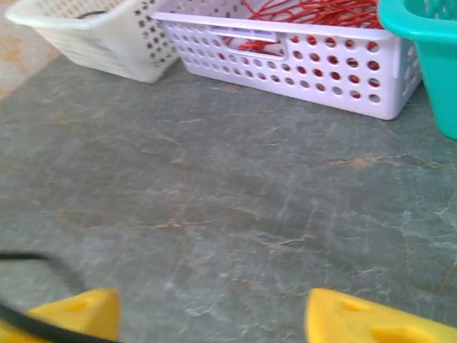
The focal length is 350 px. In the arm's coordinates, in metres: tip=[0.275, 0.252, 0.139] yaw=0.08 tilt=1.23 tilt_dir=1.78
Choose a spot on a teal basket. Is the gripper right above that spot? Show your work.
Teal basket: pixel (440, 5)
Going straight down, the gripper lands: below the picture
Offset right in the picture ≈ 0.133 m
Offset up in the picture ≈ 0.182 m
Picture right, in the arm's axes = (cos(yaw), sin(yaw)) = (cos(0.08), sin(0.08)) = (0.997, 0.080)
Picture up, in the arm's axes = (-sin(yaw), cos(yaw)) = (-0.080, 0.997)
Move = offset right * picture right + offset up * picture up = 0.133 * (0.997, 0.080) + 0.182 * (-0.080, 0.997) = (0.118, 0.192) m
Goal = tip + move = (0.275, 0.252) + (0.118, 0.192) = (0.393, 0.444) m
Distance to move = sqrt(0.118^2 + 0.192^2) = 0.225 m
Lined up (within 0.02 m)? 0.225 >= 0.02, so no
